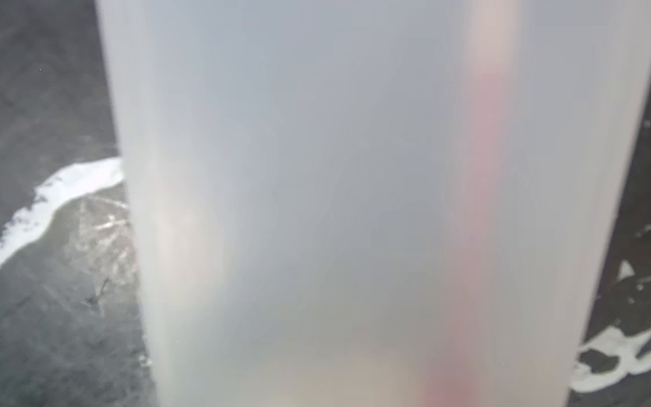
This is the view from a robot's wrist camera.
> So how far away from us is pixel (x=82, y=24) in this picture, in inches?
About 2.8 inches
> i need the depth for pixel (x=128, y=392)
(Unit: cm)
About 9.5 centimeters
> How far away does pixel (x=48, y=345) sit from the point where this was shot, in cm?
About 9.2 centimeters
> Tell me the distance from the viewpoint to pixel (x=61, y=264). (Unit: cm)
About 8.6 centimeters
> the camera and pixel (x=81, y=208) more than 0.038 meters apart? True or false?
True
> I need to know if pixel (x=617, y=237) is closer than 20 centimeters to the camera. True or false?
True
